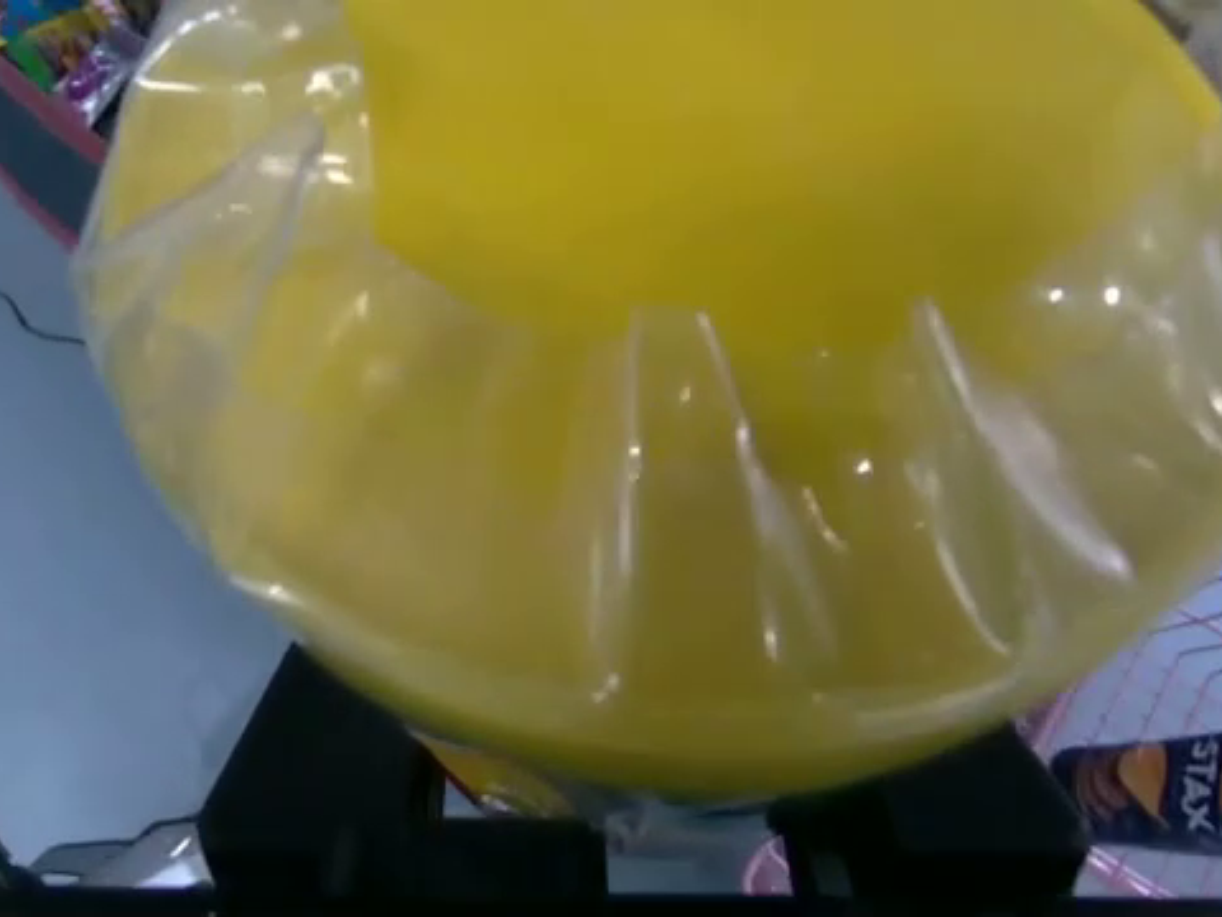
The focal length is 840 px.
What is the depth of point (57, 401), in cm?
148.7
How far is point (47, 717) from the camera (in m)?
1.277
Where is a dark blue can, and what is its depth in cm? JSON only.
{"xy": [1215, 783], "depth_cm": 44.6}
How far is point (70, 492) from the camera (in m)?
1.418
